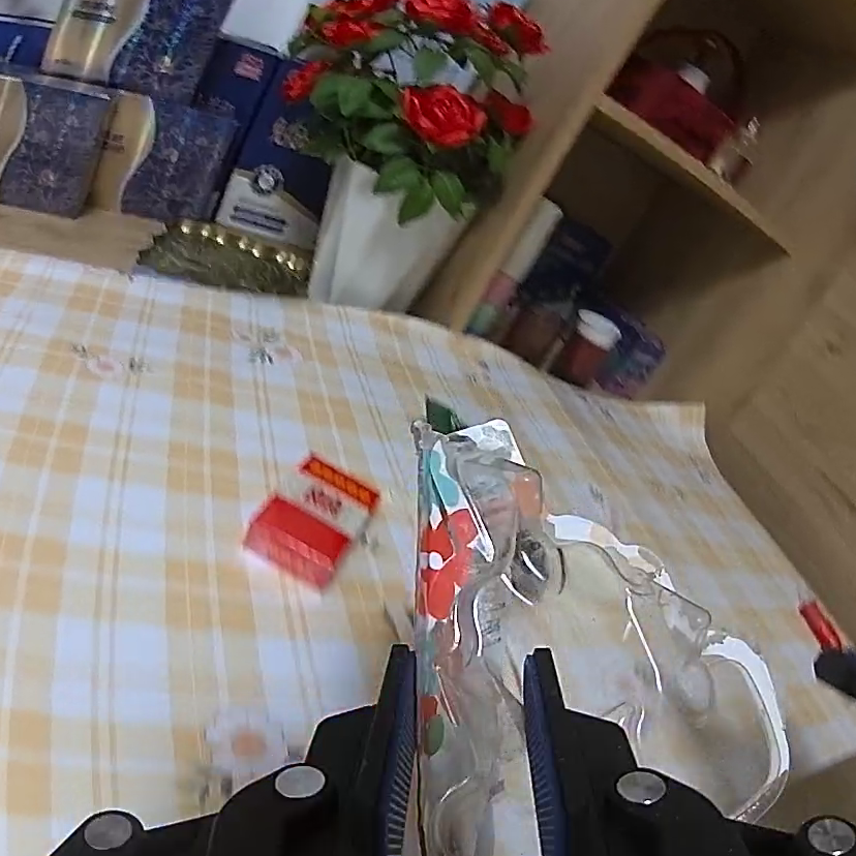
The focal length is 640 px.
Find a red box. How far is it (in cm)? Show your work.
Location: (307, 524)
Endpoints: (271, 496), (352, 542)
Apparent size = √((352 - 271)² + (542 - 496)²) = 93 px
Real size ≈ 5.6 cm
Depth = focal length × real size / apparent size = 640 × 5.6 / 93 = 38.5 cm
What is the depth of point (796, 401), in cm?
90.0
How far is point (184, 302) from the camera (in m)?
0.53
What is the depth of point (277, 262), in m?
0.79
